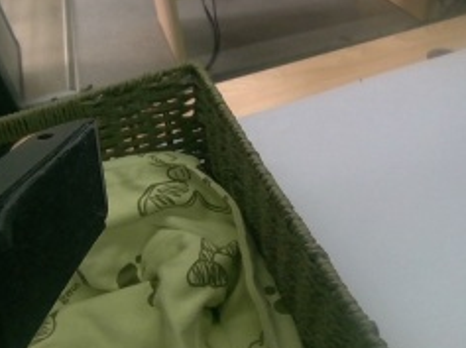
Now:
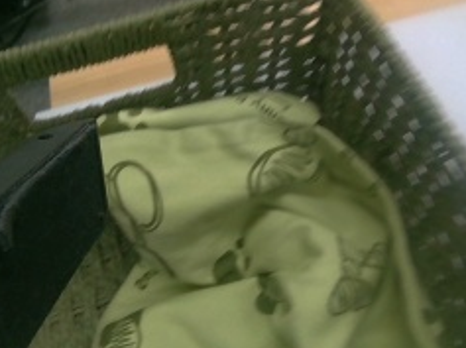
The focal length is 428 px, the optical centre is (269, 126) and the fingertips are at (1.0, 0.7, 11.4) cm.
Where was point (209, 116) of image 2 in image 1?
[115, 166]
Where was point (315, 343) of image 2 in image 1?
[175, 305]
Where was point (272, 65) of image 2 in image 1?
[168, 133]
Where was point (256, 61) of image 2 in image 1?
[154, 130]
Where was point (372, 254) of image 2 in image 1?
[225, 247]
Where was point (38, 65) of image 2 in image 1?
out of view
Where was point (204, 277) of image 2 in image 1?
[111, 284]
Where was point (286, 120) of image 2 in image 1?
[167, 163]
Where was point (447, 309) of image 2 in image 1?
[278, 280]
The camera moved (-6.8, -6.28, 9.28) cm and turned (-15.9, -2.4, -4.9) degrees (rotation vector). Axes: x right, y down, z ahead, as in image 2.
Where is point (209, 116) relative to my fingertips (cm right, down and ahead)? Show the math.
In image 1: (115, 166)
Lens distortion: small
Without the rotation = (115, 166) rotated by (15.9, 2.4, 4.9) degrees = (135, 34)
Disparity in y = 34 − 116 = -82 px
Pixels from centre = 34 − 126 = -92 px
Depth = (focal length × move down − pixels from centre × move ahead) / disparity = (428 × (-6.28) − (-92) × 9.28) / (-82) = (-2687.84 − (-853.76)) / (-82) = -1834.08 / (-82) = 22.4 cm
Right of the camera = (x − centre x) × depth / focal length = (209 − 269) × 22.4 / 428 = -3.1 cm
Down from the camera = (y − centre y) × depth / focal length = (116 − 126) × 22.4 / 428 = -0.5 cm
From the fingertips = (right, down, depth) − fingertips = (-3.1, -0.5, 22.4) − (1.0, 0.7, 11.4) = (-4.1, -1.2, 11.0) cm
If I closed now, would that point be between the fingertips? no
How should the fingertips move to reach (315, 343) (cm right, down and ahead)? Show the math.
In image 1: (175, 305)
Lens distortion: small
Without the rotation = (175, 305) rotated by (15.9, 2.4, 4.9) degrees = (191, 169)
Disparity in y = 169 − 343 = -174 px
Pixels from centre = 169 − 126 = 43 px
Depth = (focal length × move down − pixels from centre × move ahead) / disparity = (428 × (-6.28) − 43 × 9.28) / (-174) = (-2687.84 − 399.04) / (-174) = -3086.88 / (-174) = 17.7 cm
Right of the camera = (x − centre x) × depth / focal length = (315 − 269) × 17.7 / 428 = 1.9 cm
Down from the camera = (y − centre y) × depth / focal length = (343 − 126) × 17.7 / 428 = 9.0 cm
From the fingertips = (right, down, depth) − fingertips = (1.9, 9.0, 17.7) − (1.0, 0.7, 11.4) = (0.9, 8.3, 6.3) cm
If I closed now, would that point be between the fingertips? no
